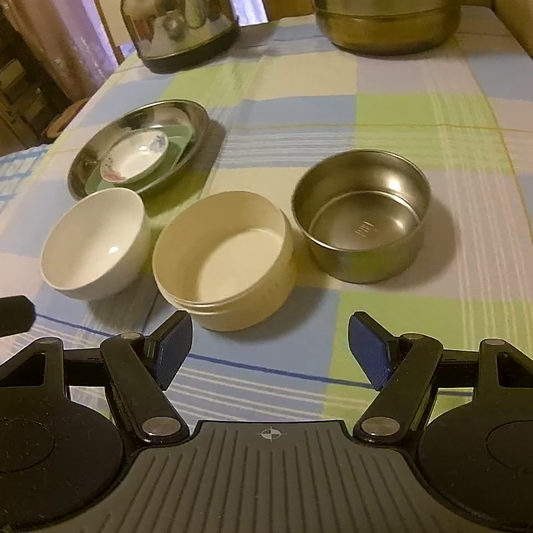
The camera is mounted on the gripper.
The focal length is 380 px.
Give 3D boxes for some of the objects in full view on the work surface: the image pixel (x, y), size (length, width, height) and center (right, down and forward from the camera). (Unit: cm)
stainless steel bowl: [360, 214]; [11.4, 11.3, 4.8]; [8.4, -4.3, 30.4] cm
white bowl: [226, 261]; [11.8, 11.6, 5.2]; [-3.5, -0.4, 31.4] cm

